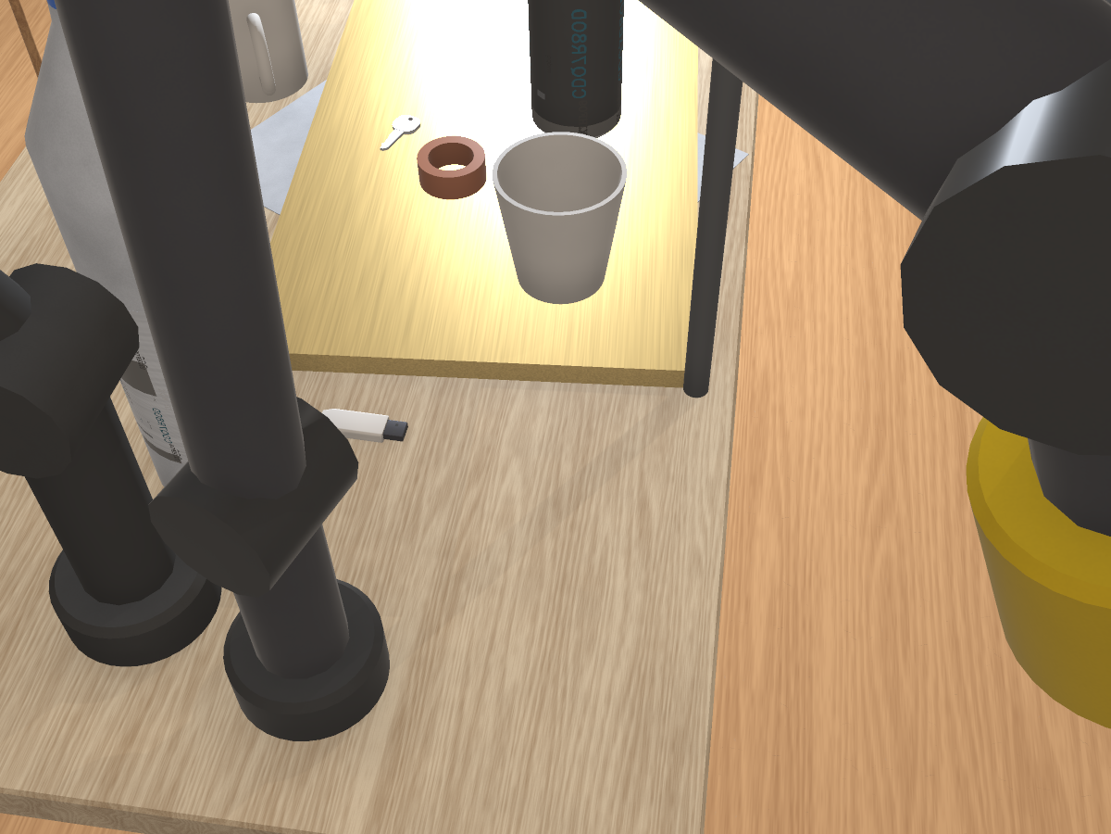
lens-to-cup seen at x=560, y=183 distance	802 millimetres
closer to viewer the plug seen at x=367, y=425 vs the key seen at x=401, y=129	the plug
camera depth of the spot at x=92, y=583	617 millimetres
camera proximity the spot at x=949, y=573 vs the spot at x=108, y=461	the spot at x=108, y=461
sensor-to-spot at x=424, y=33 distance	1011 millimetres
the spot at x=75, y=552 depth beyond the spot at x=1034, y=676	301 millimetres
3D dist the cup seen at x=560, y=183 to the plug seen at x=367, y=425	202 millimetres
